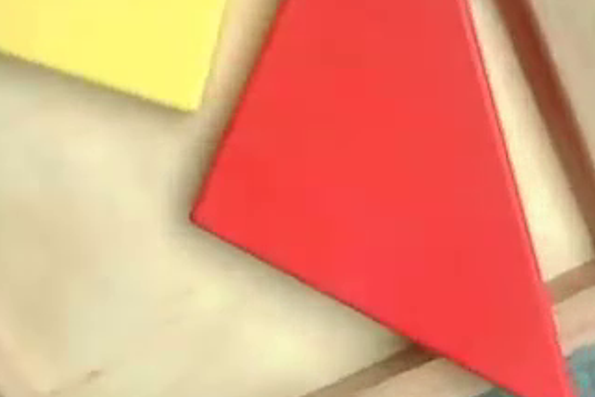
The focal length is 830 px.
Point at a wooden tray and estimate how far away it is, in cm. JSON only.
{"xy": [2, 203], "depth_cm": 13.4}
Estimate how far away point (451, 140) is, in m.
0.122
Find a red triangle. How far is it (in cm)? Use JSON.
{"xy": [362, 175], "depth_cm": 12.4}
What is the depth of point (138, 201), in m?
0.133
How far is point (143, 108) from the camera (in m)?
0.128
